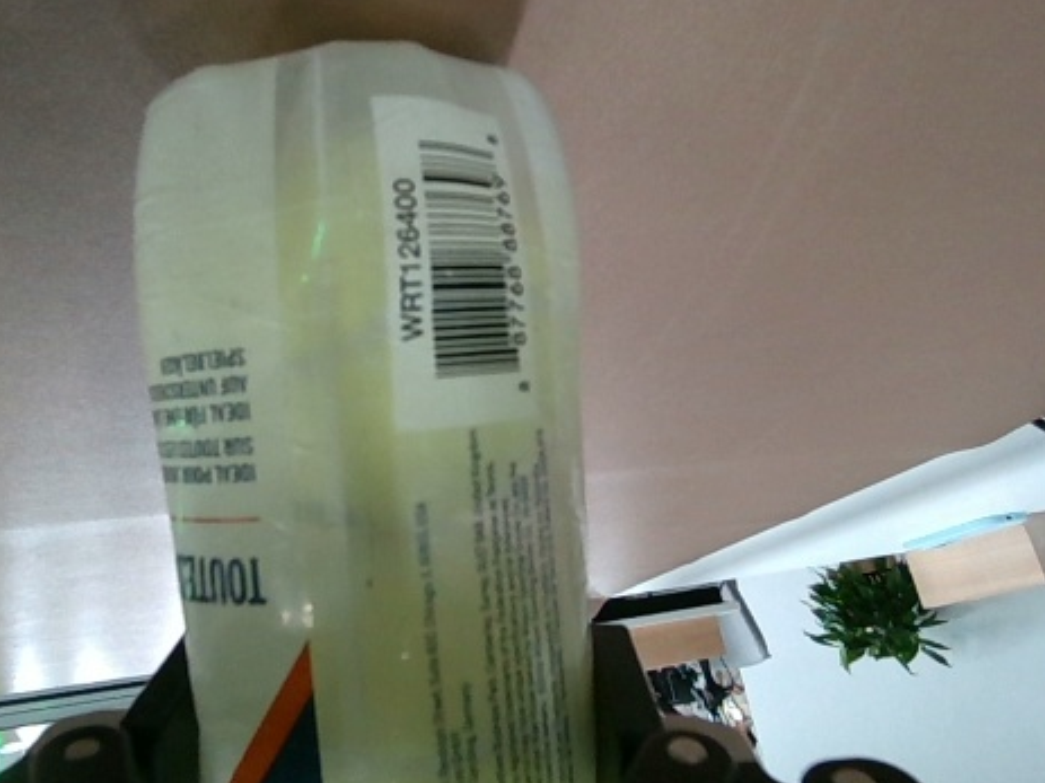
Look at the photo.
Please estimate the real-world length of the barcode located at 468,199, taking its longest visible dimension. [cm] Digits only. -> 3.1
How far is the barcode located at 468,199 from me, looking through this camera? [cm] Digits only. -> 11.8
